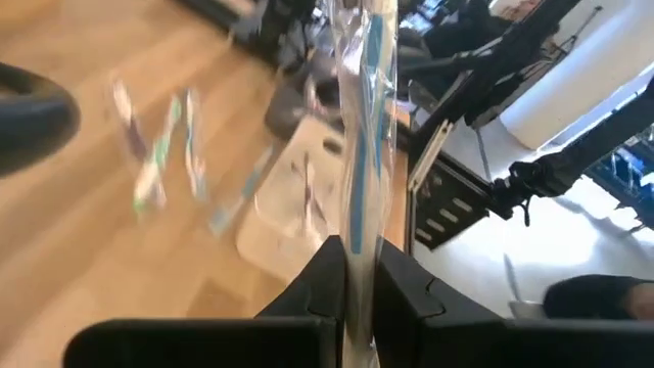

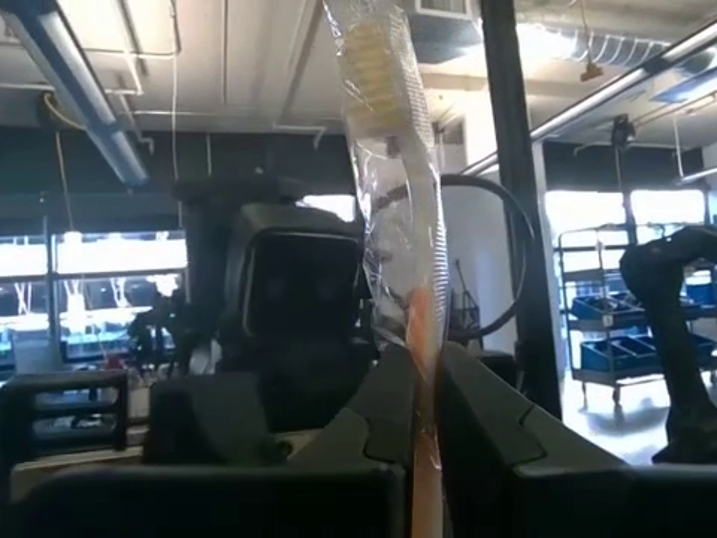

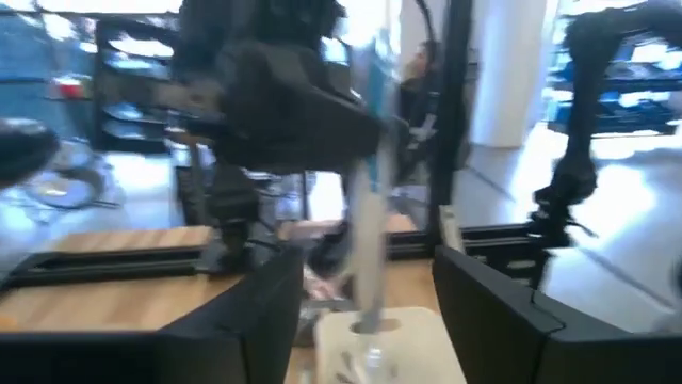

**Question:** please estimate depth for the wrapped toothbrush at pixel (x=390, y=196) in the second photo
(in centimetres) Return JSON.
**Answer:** {"value_cm": 10.7}

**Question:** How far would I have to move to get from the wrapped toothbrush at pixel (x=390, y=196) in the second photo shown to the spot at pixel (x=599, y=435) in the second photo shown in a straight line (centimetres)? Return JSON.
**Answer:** {"value_cm": 389.3}

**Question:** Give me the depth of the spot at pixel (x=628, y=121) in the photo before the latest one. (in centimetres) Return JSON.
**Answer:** {"value_cm": 478.4}

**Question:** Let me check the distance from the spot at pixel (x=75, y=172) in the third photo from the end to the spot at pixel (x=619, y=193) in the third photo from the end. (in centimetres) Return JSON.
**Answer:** {"value_cm": 529.0}

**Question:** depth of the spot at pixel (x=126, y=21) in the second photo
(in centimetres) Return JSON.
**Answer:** {"value_cm": 314.9}

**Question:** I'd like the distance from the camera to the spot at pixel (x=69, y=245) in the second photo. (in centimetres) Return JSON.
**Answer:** {"value_cm": 383.3}

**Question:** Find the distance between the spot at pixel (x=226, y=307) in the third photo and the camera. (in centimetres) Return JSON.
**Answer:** {"value_cm": 6.5}

